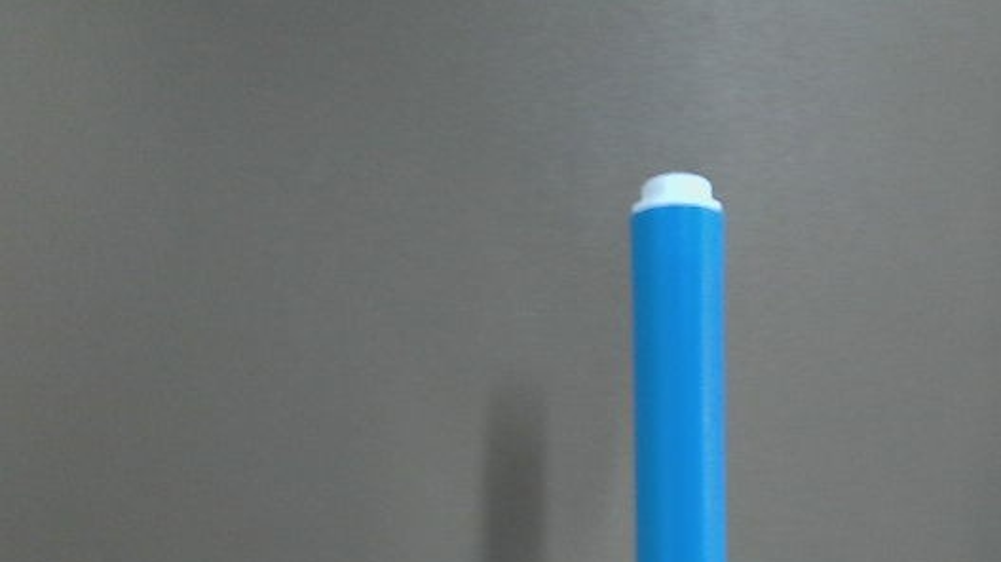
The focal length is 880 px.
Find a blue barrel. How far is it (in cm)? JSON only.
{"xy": [682, 502], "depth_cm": 13.7}
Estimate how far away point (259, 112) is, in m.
0.231
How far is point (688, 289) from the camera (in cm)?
13.6
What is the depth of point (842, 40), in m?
0.243
